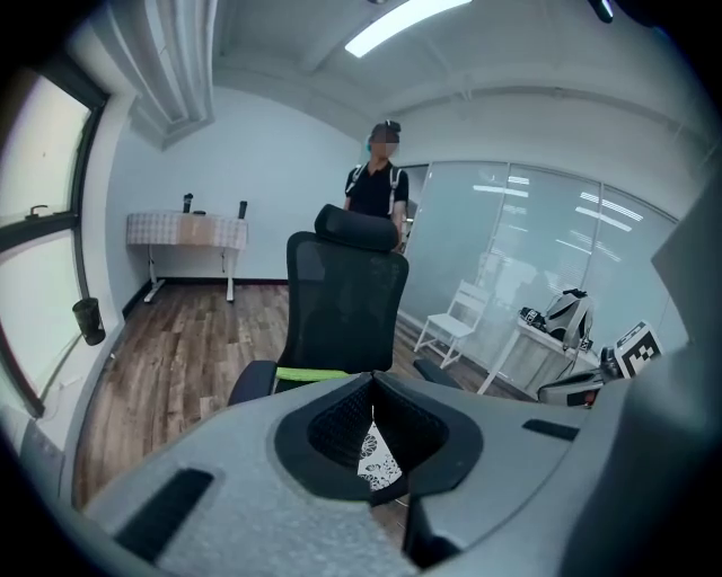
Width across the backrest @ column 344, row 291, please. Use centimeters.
43.7 cm.
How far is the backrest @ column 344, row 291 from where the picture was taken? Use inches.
25.8 in.
